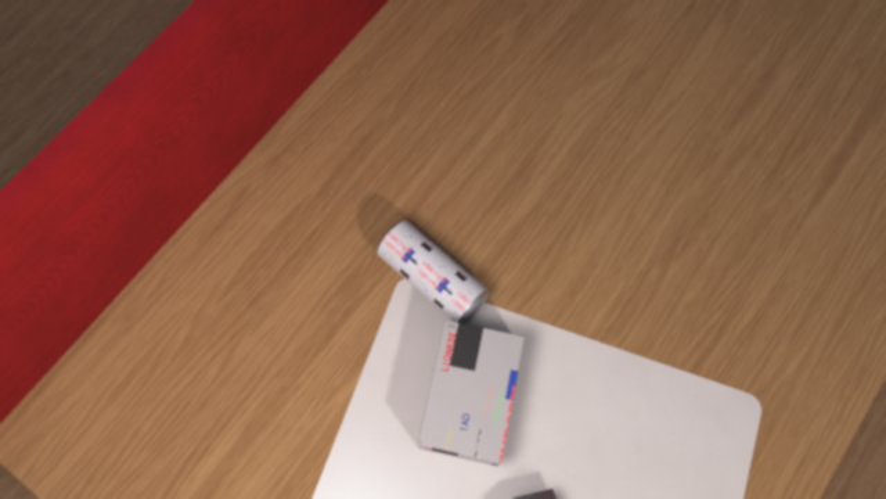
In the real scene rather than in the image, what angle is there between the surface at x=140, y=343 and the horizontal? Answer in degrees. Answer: approximately 0 deg
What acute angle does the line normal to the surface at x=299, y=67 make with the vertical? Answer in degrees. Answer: approximately 90 deg
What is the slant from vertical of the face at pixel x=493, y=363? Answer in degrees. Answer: approximately 90 deg
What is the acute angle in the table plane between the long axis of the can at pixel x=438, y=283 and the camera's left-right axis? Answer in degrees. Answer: approximately 42 deg
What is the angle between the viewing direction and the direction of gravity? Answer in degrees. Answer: approximately 19 deg
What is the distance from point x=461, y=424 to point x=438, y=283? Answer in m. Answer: approximately 0.16 metres
